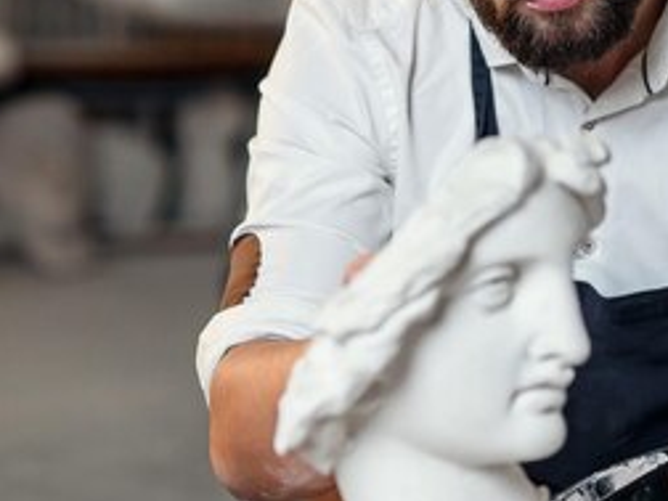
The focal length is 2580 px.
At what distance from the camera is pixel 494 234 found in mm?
1661

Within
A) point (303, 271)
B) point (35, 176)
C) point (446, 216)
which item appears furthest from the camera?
point (35, 176)

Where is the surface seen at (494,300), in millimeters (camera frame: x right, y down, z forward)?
(104, 33, 1682)

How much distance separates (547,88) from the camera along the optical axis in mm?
2388

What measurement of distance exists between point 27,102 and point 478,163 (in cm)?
512

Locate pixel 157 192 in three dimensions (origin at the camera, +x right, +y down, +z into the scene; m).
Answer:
(-0.46, -0.15, 6.78)

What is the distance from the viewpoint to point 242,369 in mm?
2082

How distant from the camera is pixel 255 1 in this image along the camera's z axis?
19.0 ft

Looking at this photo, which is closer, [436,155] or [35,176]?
[436,155]

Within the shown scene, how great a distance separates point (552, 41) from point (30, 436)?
3.18 metres

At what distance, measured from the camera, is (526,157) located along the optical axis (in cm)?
165

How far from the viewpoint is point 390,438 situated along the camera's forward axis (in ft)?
5.72

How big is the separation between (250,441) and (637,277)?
0.51 meters

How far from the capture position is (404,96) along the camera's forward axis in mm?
2391

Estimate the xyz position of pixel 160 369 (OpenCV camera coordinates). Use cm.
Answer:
(-37, 26, 566)

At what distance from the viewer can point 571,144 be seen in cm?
169

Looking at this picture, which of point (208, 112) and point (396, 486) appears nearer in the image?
point (396, 486)

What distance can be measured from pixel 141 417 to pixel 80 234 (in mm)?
1356

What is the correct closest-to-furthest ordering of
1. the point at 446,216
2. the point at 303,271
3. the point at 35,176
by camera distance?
the point at 446,216 < the point at 303,271 < the point at 35,176

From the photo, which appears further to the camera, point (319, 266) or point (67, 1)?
point (67, 1)

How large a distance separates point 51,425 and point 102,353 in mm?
489

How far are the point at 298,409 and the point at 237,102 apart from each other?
203 inches

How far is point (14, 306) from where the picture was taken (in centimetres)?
618
